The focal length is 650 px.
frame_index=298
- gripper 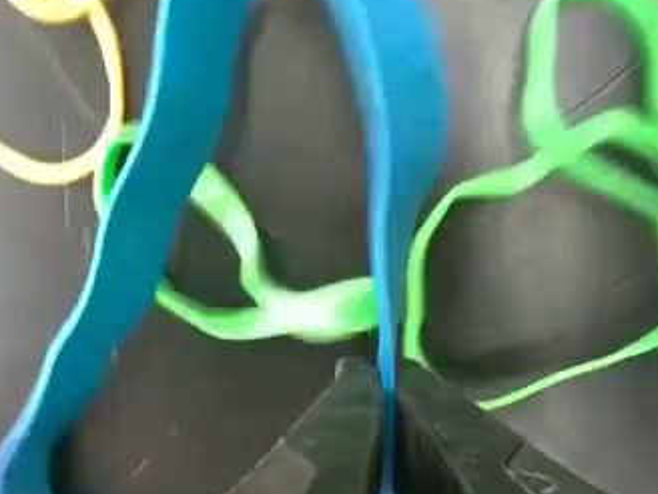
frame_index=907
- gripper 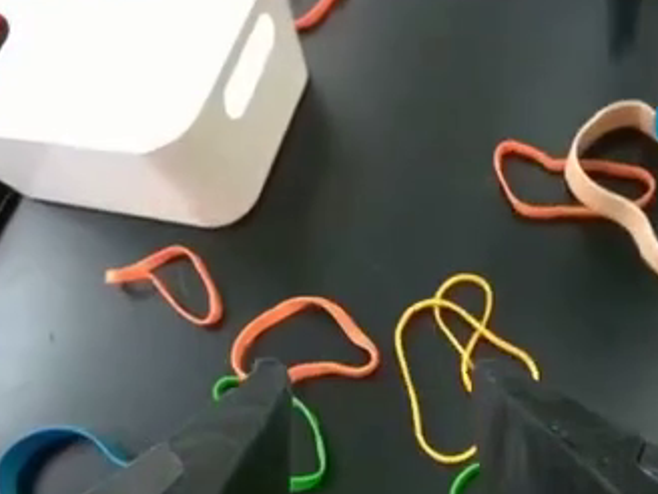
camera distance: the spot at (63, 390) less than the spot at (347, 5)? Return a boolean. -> True
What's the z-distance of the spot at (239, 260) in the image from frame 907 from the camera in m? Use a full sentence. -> Looking through the camera, the spot at (239, 260) in the image from frame 907 is about 0.340 metres away.
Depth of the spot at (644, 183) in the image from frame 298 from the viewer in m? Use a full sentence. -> In camera coordinates, the spot at (644, 183) in the image from frame 298 has a depth of 0.120 metres.
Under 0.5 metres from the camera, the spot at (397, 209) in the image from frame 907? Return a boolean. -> True
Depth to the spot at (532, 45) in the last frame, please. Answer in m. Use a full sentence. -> The spot at (532, 45) in the last frame is at a depth of 0.351 metres.
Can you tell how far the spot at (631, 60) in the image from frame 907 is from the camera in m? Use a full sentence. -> The photo places the spot at (631, 60) in the image from frame 907 at a depth of 0.328 metres.
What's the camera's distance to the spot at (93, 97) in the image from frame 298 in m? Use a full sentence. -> The spot at (93, 97) in the image from frame 298 appears at a camera distance of 0.137 metres.
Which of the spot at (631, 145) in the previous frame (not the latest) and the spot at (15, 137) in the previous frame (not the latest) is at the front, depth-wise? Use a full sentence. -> Comparing how far the spot at (631, 145) in the previous frame (not the latest) and the spot at (15, 137) in the previous frame (not the latest) are from the camera, the nearer is the spot at (631, 145) in the previous frame (not the latest).
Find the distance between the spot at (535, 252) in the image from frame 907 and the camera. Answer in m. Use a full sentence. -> The camera is separated from the spot at (535, 252) in the image from frame 907 by 0.294 metres.
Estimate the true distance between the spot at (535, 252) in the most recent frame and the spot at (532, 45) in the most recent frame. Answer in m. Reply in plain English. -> Straight-line distance, the spot at (535, 252) in the most recent frame to the spot at (532, 45) in the most recent frame: 0.125 metres.
